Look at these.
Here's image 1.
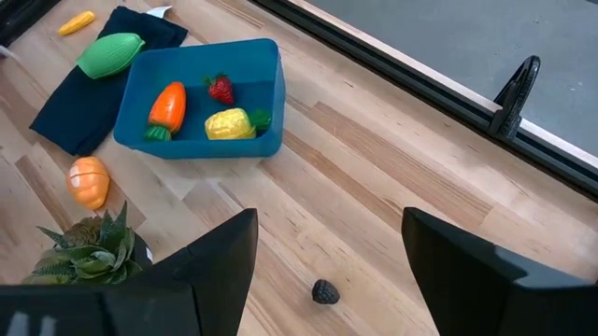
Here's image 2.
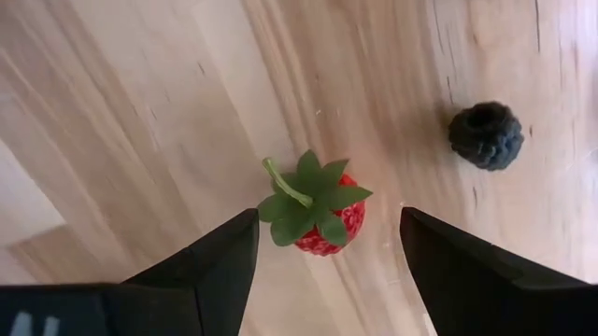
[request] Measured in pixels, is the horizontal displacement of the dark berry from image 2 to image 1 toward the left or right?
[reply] left
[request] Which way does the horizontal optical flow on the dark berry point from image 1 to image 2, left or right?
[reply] right
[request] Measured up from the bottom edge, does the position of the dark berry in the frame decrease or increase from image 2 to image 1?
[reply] decrease
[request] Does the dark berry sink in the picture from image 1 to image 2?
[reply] no
